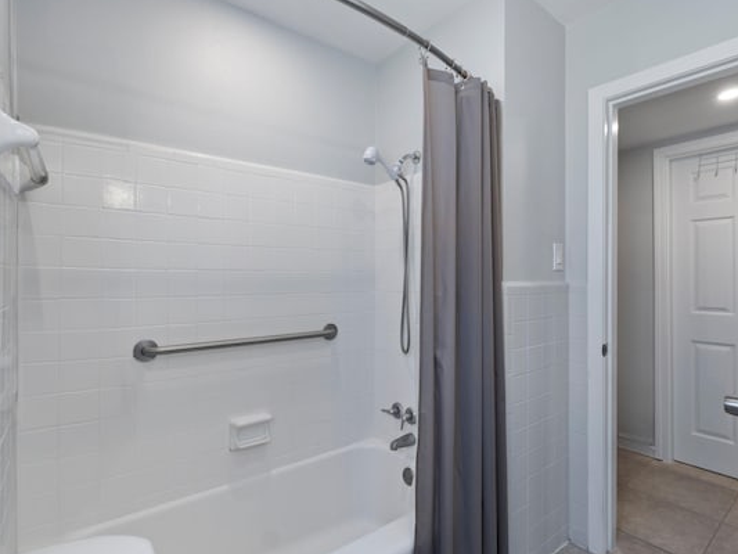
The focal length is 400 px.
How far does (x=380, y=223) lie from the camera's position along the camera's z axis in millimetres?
2114

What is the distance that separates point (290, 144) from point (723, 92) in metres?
2.29

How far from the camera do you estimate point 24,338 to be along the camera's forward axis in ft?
4.28

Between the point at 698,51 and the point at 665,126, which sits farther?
the point at 665,126

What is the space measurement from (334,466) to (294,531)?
31 centimetres

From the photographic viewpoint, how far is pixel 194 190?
1608 mm

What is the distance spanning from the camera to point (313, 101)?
1.95 m

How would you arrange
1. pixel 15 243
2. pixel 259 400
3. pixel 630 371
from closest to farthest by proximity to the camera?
1. pixel 15 243
2. pixel 259 400
3. pixel 630 371

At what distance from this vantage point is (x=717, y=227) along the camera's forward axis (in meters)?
2.49

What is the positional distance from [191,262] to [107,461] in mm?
751

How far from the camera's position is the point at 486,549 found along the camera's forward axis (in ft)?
4.55

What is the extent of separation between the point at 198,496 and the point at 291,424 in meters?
0.44

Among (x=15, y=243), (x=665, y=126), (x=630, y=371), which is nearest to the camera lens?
(x=15, y=243)

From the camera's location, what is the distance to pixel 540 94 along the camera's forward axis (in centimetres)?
174

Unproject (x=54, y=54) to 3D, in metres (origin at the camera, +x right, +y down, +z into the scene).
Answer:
(-1.03, -0.73, 1.36)

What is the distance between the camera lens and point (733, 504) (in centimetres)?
214

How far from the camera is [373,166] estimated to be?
6.99 ft

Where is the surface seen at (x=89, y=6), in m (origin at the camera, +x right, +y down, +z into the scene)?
(-0.96, -0.93, 1.42)

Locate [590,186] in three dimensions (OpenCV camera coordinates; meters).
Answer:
(1.01, -0.41, 1.78)

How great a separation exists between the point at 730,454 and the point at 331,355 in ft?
8.62

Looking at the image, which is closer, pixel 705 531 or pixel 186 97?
pixel 186 97

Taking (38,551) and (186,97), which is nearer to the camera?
(38,551)

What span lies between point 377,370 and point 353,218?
0.81 m
